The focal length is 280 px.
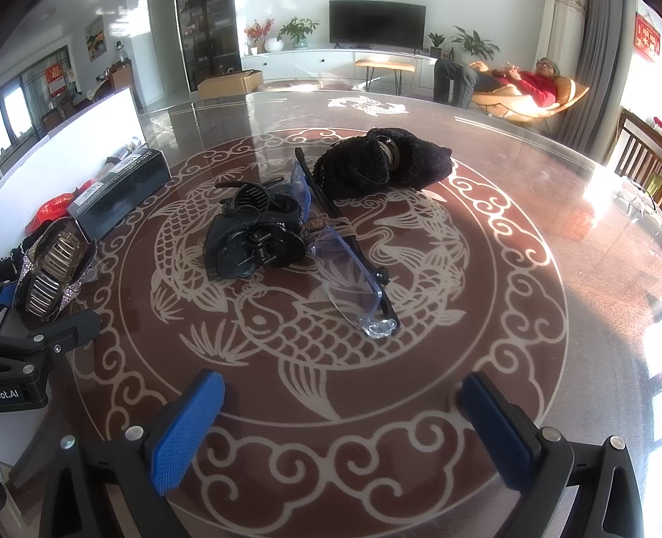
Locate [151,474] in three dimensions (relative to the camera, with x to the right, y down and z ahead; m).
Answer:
(-0.048, 0.052, 0.047)

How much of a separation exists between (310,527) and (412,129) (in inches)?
13.81

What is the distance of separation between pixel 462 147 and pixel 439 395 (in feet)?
0.86

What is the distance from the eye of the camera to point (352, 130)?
27.8cm

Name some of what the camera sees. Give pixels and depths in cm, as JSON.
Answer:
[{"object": "fish-pattern table", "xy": [496, 326], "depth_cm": 12.4}, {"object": "lounge chair", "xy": [521, 108], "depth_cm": 119.2}]

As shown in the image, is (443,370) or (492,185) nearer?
(443,370)

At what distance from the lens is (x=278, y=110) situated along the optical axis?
342mm

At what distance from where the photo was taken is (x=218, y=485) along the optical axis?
0.264 feet

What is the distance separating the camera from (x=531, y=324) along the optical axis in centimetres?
12.3

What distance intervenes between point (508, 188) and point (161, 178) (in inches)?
12.58

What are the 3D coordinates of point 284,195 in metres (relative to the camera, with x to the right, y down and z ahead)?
(-0.026, -0.041, 0.151)

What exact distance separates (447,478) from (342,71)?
2.85 metres

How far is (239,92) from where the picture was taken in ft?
7.26

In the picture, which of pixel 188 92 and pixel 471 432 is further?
pixel 188 92

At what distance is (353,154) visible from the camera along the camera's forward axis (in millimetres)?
163

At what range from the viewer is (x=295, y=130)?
284 mm

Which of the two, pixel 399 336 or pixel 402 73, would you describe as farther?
pixel 402 73

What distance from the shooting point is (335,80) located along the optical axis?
7.404 ft
